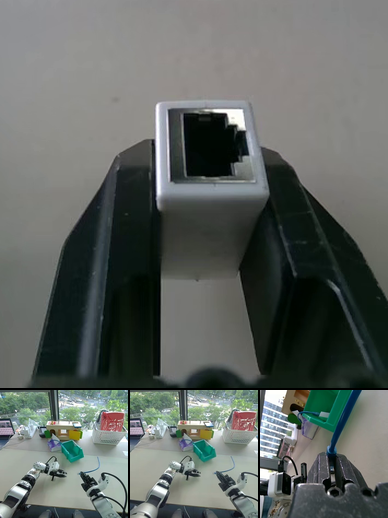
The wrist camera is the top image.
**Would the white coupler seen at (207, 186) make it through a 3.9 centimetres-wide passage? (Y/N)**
Y

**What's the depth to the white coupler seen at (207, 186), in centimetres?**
roughly 6.9 centimetres

